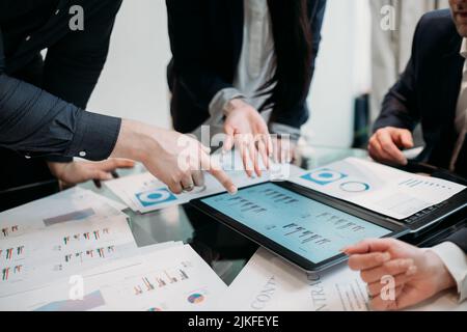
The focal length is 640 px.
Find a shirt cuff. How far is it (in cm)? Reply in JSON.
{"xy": [94, 136], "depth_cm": 93.3}
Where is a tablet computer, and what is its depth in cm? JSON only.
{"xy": [298, 221], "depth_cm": 92.4}
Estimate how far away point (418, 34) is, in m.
1.241
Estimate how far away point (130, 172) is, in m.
1.247
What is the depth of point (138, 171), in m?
1.245
